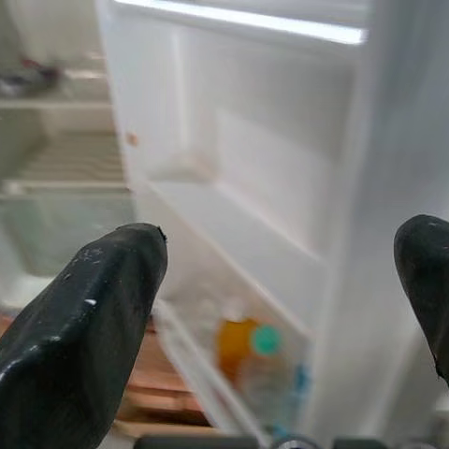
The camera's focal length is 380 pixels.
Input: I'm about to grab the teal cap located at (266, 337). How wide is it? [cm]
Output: I'd put it at 3.5 centimeters.
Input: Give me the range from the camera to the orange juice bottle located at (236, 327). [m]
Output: Close to 0.505 meters.
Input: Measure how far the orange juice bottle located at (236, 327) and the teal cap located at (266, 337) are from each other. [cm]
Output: ~7.6 centimeters
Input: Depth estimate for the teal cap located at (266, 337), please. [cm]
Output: 44.0 centimeters from the camera.
